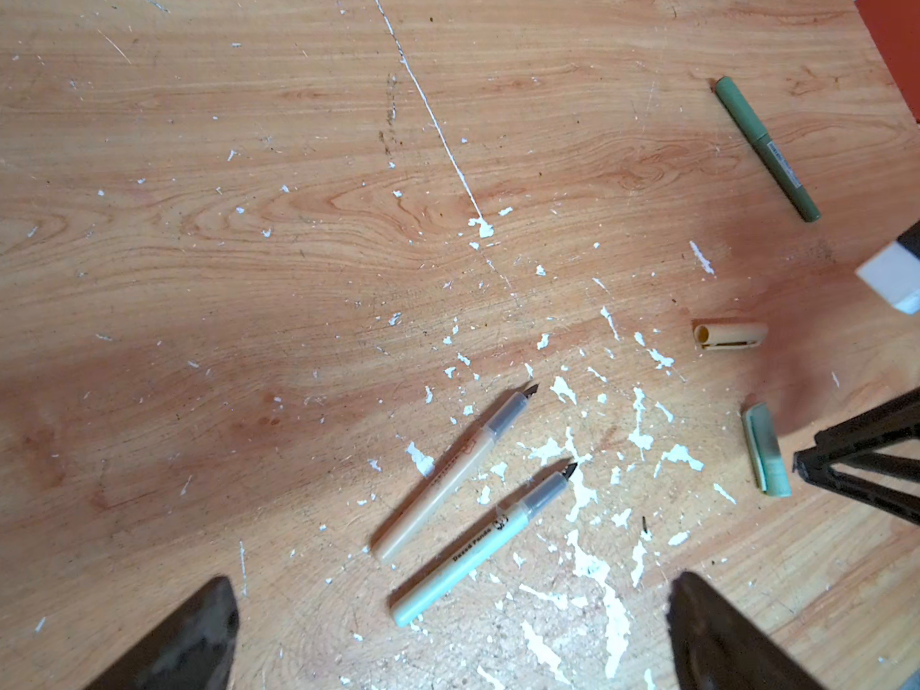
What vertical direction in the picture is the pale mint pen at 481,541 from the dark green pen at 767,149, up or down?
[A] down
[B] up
A
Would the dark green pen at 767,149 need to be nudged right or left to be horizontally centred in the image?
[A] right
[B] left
B
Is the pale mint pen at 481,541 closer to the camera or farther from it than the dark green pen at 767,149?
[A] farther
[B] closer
B
